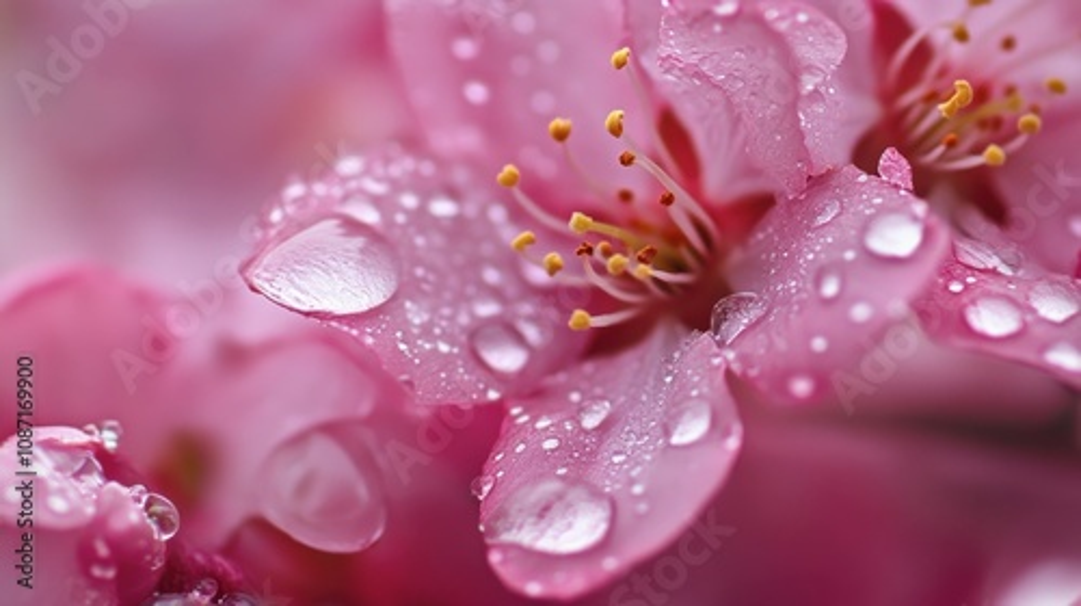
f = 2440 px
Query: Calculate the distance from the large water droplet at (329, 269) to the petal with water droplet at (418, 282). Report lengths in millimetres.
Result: 4
